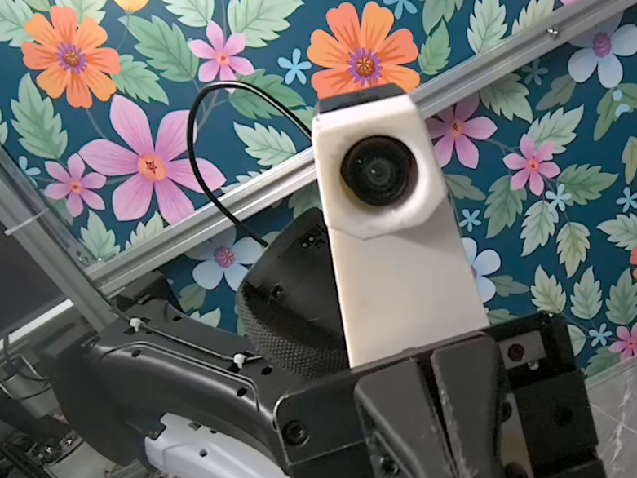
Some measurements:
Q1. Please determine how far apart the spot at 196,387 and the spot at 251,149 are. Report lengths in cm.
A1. 36.5 cm or so.

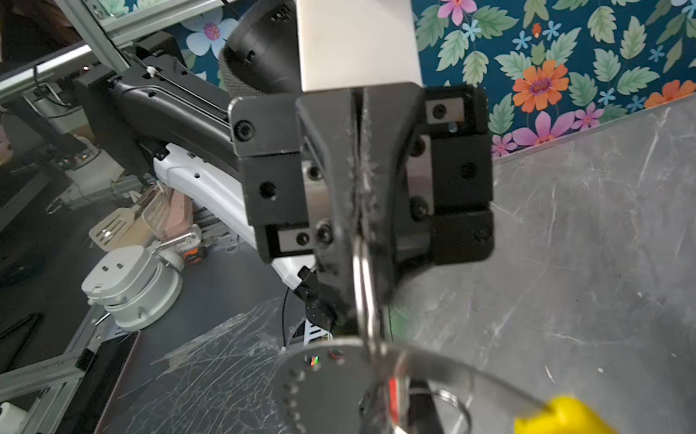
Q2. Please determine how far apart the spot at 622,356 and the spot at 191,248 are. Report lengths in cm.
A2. 72.7 cm or so.

